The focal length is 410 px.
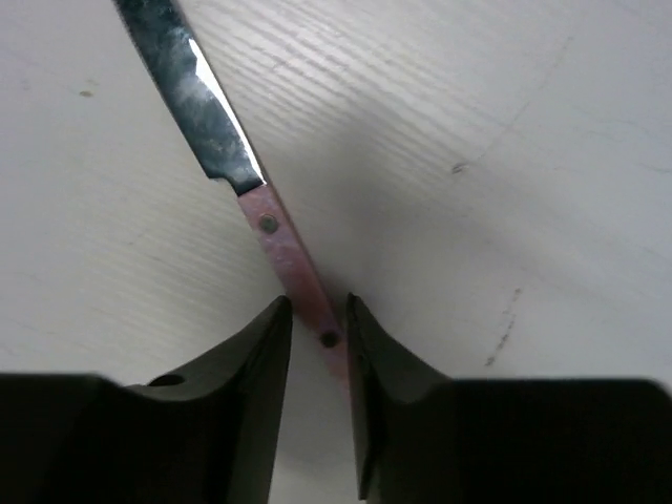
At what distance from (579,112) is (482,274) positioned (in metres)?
0.060

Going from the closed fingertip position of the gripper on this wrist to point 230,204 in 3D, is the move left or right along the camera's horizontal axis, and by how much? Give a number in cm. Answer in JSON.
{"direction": "left", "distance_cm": 2.9}

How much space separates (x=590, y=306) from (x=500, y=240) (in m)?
0.043

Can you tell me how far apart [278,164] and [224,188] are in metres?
0.020

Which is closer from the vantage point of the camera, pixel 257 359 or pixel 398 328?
pixel 257 359

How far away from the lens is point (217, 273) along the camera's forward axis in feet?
0.475

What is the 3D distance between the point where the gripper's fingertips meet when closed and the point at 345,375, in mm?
30

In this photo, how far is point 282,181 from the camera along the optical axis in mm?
136

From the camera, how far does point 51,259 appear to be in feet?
0.474

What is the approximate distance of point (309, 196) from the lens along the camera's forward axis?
0.450ft

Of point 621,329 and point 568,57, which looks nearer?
point 568,57

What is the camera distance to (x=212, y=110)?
129mm

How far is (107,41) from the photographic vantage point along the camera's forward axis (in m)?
0.124

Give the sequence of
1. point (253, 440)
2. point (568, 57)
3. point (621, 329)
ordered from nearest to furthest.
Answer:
point (253, 440) → point (568, 57) → point (621, 329)

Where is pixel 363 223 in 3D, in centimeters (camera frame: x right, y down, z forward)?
(0.9, -1.2, 14.0)

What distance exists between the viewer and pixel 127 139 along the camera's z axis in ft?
0.434

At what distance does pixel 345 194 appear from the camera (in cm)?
13.7

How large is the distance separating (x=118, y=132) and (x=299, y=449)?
0.136 meters

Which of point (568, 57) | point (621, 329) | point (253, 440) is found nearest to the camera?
point (253, 440)

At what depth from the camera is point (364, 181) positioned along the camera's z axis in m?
0.135

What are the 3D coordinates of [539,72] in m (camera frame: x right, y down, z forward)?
(0.062, -0.057, 0.125)

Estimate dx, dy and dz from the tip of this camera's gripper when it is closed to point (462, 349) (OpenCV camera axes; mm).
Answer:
(53, 17, 4)

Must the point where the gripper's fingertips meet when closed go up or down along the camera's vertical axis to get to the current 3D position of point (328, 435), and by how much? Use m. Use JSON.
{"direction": "down", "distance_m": 0.055}

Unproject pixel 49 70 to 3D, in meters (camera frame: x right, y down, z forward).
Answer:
(-0.089, -0.058, 0.126)

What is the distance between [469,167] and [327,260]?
0.057 meters

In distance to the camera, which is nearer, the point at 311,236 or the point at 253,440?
the point at 253,440
